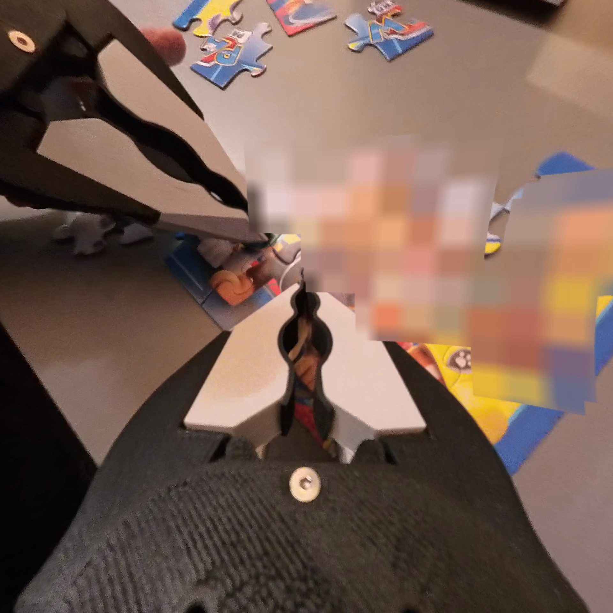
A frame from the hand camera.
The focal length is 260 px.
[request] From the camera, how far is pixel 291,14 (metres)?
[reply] 0.222 metres.
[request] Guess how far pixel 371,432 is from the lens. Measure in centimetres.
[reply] 6.4 centimetres.
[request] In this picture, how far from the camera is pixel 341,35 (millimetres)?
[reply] 211 millimetres.
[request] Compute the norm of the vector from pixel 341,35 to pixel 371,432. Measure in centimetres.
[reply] 29.4 centimetres.
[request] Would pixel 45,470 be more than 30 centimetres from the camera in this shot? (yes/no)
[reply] No.
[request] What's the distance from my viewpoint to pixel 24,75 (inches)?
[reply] 3.4 inches.
